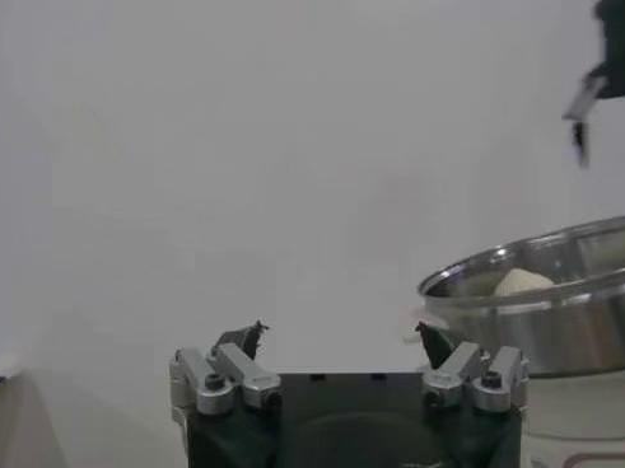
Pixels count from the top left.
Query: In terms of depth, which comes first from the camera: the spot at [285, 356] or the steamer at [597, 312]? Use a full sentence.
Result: Of the steamer at [597, 312] and the spot at [285, 356], the one nearer the lens is the steamer at [597, 312].
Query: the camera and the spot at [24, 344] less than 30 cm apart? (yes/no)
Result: no
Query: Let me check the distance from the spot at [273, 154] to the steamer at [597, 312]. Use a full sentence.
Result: The real-world distance between the spot at [273, 154] and the steamer at [597, 312] is approximately 44.0 cm.
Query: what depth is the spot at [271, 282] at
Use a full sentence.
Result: In this image, the depth of the spot at [271, 282] is roughly 61.8 cm.
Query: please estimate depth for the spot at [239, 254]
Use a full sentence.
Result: Looking through the camera, the spot at [239, 254] is about 61.5 cm away.
